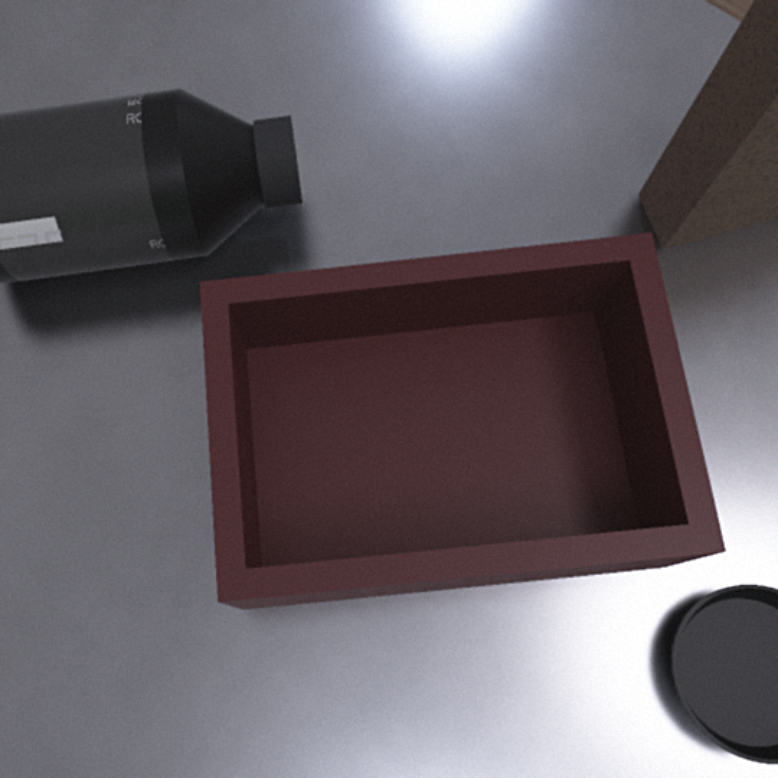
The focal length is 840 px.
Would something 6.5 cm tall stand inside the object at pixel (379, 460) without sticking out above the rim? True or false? false
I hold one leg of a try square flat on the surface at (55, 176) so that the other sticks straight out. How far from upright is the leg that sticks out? 22°
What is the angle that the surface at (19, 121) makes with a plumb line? 64°
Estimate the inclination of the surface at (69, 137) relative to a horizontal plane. 3°
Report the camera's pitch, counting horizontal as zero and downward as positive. 73°
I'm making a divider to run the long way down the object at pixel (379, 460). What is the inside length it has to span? 12.2 cm
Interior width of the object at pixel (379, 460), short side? 8.0 cm
